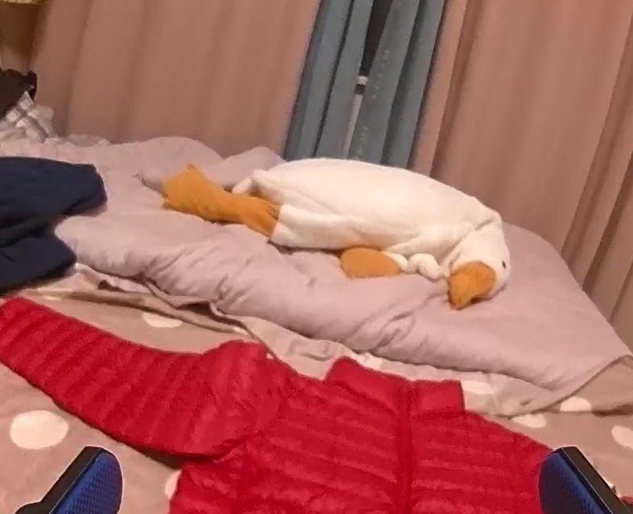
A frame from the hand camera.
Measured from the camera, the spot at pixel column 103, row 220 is 937 mm away.
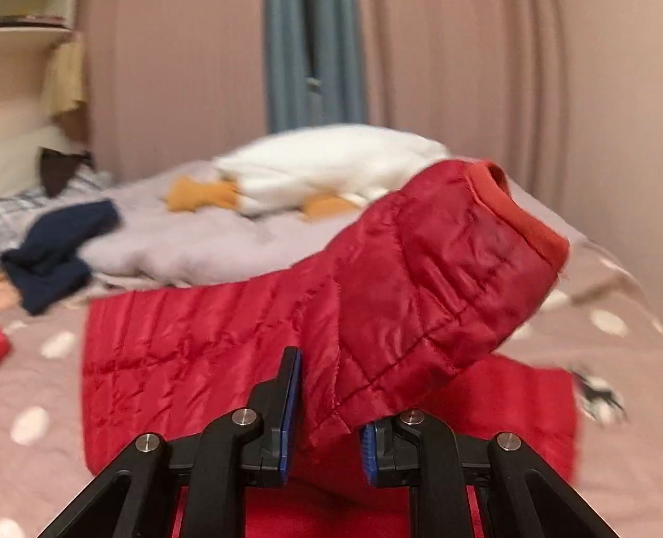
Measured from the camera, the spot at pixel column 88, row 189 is 1030 mm away.
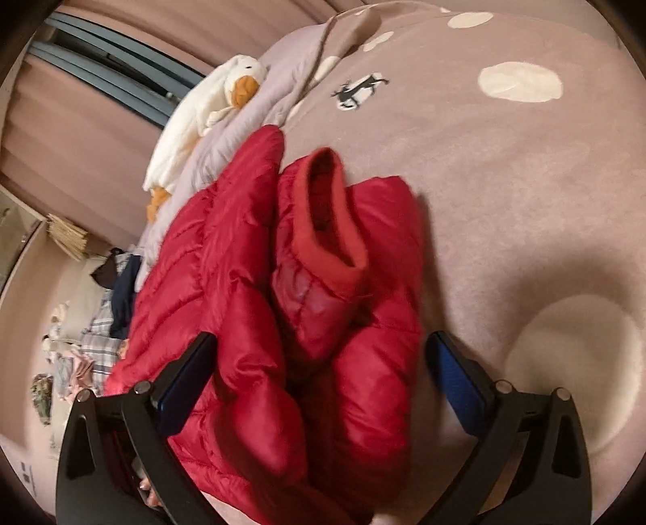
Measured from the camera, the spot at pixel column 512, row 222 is 90 mm away.
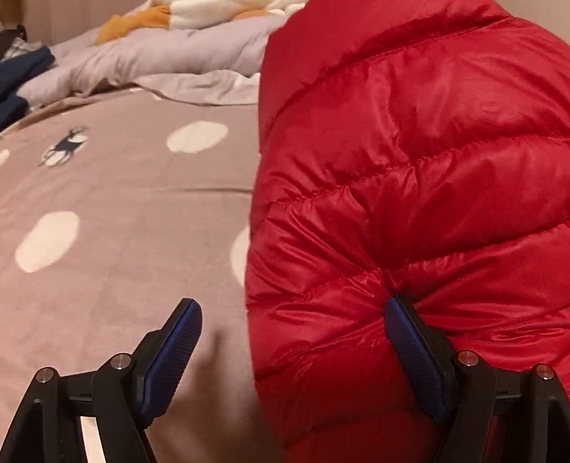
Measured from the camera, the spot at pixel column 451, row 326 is 90 mm away.
